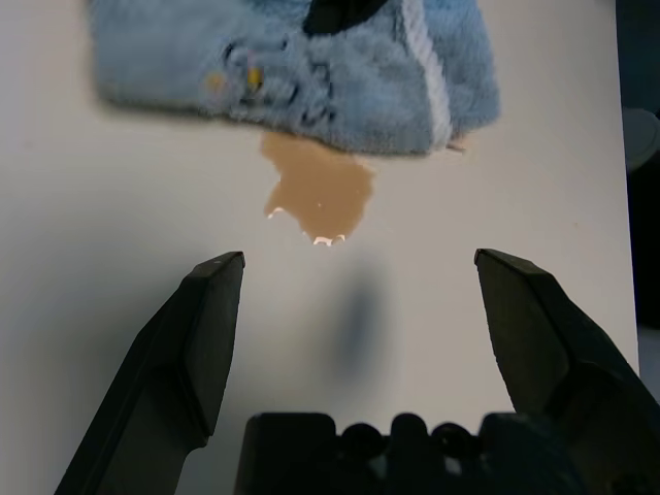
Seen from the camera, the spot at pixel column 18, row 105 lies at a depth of 14.8 centimeters.
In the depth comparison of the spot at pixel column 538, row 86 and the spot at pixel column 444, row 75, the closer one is the spot at pixel column 444, row 75.
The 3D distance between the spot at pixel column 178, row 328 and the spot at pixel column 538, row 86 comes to 23.8 centimeters.
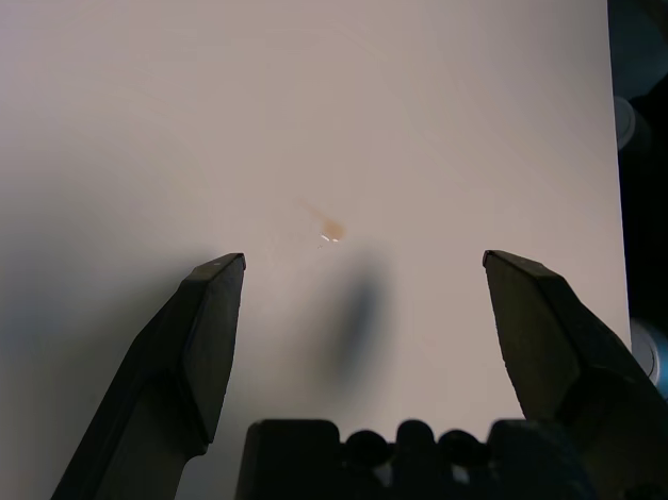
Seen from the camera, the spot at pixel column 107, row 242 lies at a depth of 13.5 centimeters.
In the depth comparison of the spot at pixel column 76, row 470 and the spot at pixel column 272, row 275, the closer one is the spot at pixel column 76, row 470.
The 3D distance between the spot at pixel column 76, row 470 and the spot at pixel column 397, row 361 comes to 11.9 centimeters.
